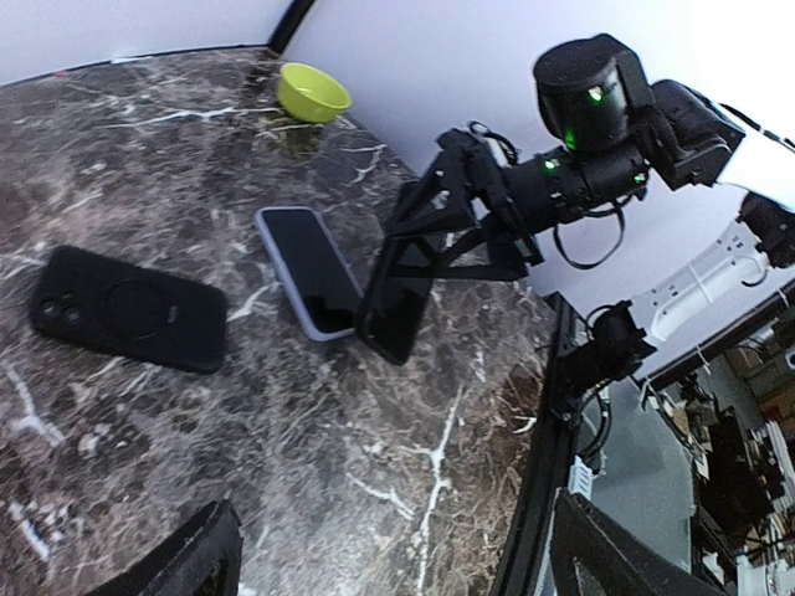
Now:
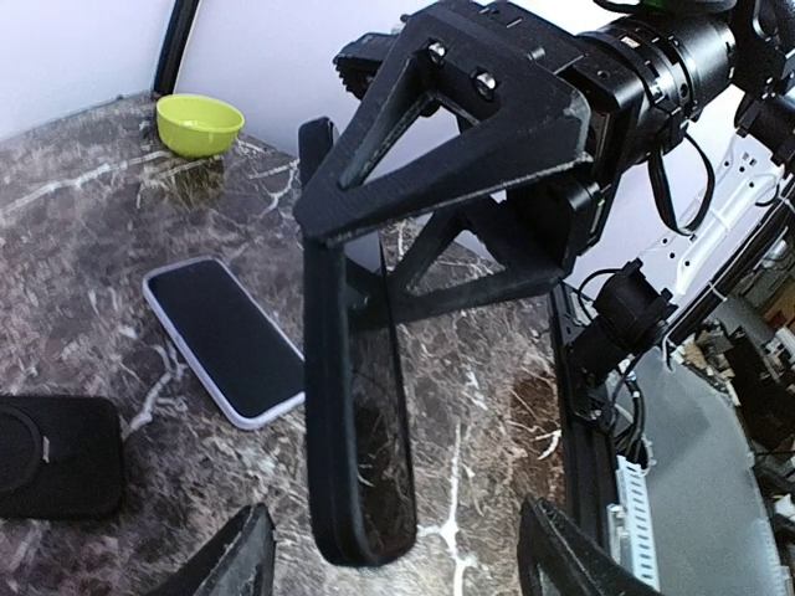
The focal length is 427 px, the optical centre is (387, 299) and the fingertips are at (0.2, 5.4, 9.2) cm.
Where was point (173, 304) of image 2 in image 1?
[279, 236]
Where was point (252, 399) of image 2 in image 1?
[325, 321]
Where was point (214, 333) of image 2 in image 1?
[305, 266]
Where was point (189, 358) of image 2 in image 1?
[283, 278]
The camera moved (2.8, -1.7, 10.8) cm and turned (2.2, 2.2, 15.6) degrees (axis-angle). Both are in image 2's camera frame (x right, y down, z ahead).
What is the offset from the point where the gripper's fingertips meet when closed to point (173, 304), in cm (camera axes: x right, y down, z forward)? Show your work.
In image 1: (279, 236)
Lens distortion: too large to triangulate
Depth by eye ≈ 29.1 cm
Right of the camera ≈ -16.0 cm
Down from the camera ≈ 0.4 cm
Offset = (right, down, depth) − fingertips = (-16.0, 0.4, 29.1) − (0.2, 5.4, 9.2) = (-16.2, -5.0, 19.9) cm
Between the fingers? no
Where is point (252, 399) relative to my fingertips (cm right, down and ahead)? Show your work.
In image 1: (325, 321)
Lens distortion: too large to triangulate
Depth by eye ≈ 26.9 cm
Right of the camera ≈ -8.9 cm
Down from the camera ≈ 6.6 cm
Offset = (right, down, depth) − fingertips = (-8.9, 6.6, 26.9) − (0.2, 5.4, 9.2) = (-9.1, 1.2, 17.7) cm
Between the fingers? no
